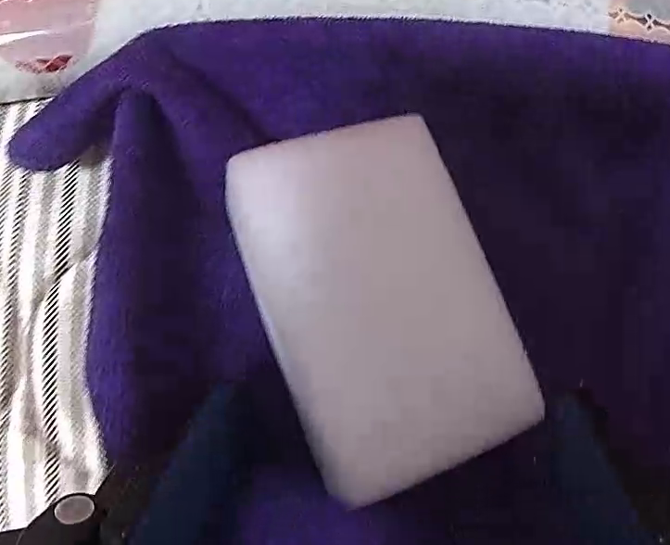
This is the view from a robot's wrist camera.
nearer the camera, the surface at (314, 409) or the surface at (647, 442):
the surface at (314, 409)
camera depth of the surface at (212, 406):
11 cm
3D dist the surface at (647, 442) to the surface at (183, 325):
14 cm
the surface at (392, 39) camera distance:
15 cm
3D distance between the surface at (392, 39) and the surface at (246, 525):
13 cm
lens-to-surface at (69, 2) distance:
14 cm
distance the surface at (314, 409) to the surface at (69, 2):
13 cm
